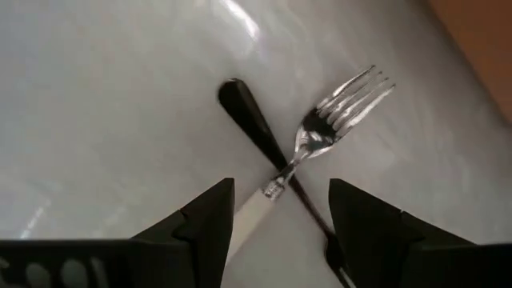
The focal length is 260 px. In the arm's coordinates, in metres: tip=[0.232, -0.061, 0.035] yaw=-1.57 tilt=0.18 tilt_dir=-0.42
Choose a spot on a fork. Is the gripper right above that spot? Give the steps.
Fork: pixel (342, 109)
Where the gripper would land: (271, 161)
Error right in the image ≈ 0.042 m
Error up in the image ≈ 0.030 m
Image right, in the arm's axes = (cos(yaw), sin(yaw)) = (cos(-1.57), sin(-1.57)) = (0.001, -1.000)
Image up, in the arm's axes = (-sin(yaw), cos(yaw)) = (1.000, 0.001)
Move = error right * image right + error up * image up = 0.042 * (0.001, -1.000) + 0.030 * (1.000, 0.001) = (0.030, -0.042) m
Goal = tip + move = (0.232, -0.061) + (0.030, -0.042) = (0.262, -0.103) m
Length of the move = sqrt(0.030^2 + (-0.042)^2) = 0.052 m
Lined up (within 0.02 m)? 0.052 >= 0.02, so no
